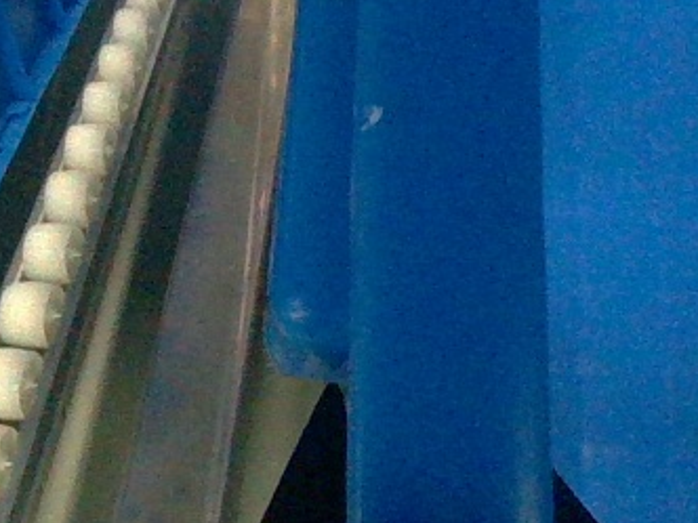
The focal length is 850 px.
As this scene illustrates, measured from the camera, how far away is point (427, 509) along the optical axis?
6.3cm

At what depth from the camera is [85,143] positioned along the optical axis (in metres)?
0.421

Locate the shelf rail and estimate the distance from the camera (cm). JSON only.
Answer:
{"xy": [192, 328], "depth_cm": 35.3}

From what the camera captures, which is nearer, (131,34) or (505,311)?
(505,311)

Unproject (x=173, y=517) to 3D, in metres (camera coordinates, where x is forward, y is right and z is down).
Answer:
(0.295, -0.061, 0.088)

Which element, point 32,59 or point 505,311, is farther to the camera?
point 32,59

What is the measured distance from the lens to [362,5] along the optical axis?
0.071m

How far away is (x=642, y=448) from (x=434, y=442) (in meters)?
0.172

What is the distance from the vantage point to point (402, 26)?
2.72 inches

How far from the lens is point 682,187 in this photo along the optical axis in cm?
23.4

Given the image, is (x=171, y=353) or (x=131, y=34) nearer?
(x=171, y=353)

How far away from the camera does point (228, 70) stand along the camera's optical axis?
48.0cm

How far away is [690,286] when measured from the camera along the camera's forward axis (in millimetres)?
229

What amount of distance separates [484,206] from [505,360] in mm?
12

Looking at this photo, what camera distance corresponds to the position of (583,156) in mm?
236

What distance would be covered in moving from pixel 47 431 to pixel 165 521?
0.086 m

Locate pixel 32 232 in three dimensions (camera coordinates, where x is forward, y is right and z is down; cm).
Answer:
(38.8, -14.6, -1.4)
